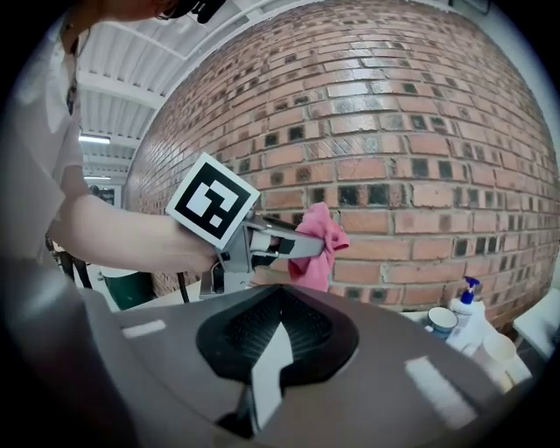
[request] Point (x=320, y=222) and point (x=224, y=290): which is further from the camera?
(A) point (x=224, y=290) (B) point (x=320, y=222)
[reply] (B) point (x=320, y=222)
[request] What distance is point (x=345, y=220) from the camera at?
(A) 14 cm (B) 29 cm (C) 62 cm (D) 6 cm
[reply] (B) 29 cm
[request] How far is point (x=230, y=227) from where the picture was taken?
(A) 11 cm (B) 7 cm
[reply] (A) 11 cm
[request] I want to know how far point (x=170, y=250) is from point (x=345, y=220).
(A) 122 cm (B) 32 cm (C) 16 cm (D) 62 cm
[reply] (B) 32 cm
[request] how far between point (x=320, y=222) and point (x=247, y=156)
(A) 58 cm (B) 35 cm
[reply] (B) 35 cm
